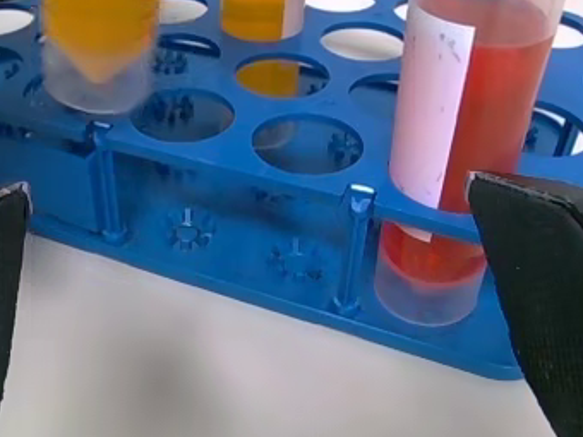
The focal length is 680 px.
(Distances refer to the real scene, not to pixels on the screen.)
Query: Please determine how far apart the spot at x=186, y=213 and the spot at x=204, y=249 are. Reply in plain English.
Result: They're about 12mm apart.
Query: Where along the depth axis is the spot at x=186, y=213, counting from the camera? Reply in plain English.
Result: Its depth is about 193mm.
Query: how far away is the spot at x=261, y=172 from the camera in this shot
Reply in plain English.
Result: It's 167mm away.
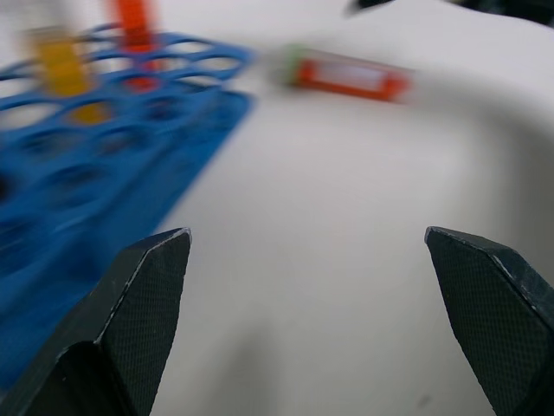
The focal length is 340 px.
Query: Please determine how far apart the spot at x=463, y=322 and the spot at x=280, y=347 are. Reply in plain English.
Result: They're about 83mm apart.
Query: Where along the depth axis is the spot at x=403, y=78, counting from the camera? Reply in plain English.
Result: Its depth is about 297mm.
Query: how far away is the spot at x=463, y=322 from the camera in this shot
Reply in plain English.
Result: It's 82mm away.
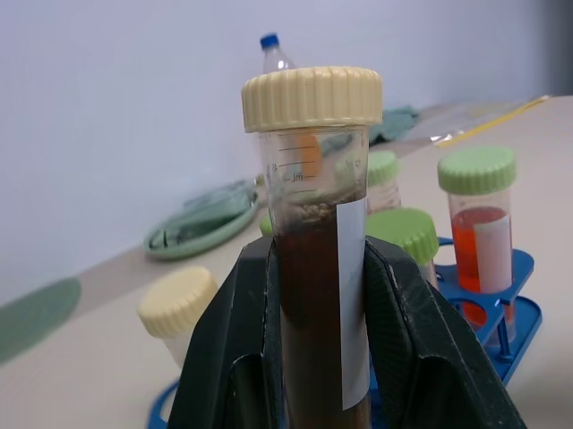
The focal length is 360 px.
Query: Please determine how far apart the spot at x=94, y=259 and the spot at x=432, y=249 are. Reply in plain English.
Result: They're about 625mm apart.
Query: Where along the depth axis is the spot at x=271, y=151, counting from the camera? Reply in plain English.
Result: Its depth is about 82mm.
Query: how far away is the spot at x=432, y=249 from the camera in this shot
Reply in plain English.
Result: It's 141mm away.
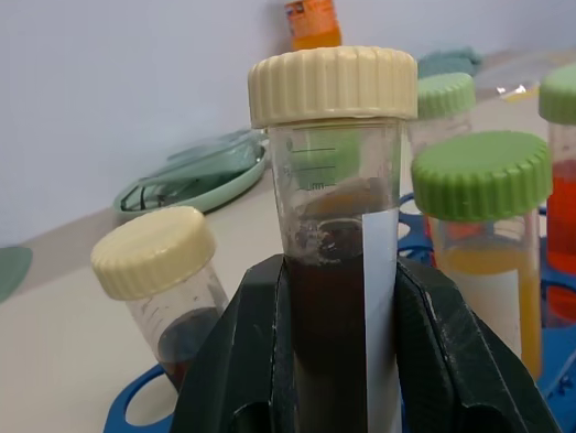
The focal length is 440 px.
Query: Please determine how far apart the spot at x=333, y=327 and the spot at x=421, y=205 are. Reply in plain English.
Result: They're about 51mm apart.
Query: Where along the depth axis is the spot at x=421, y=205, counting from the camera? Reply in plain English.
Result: Its depth is about 118mm.
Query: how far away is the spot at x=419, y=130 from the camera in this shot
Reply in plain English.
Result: It's 204mm away.
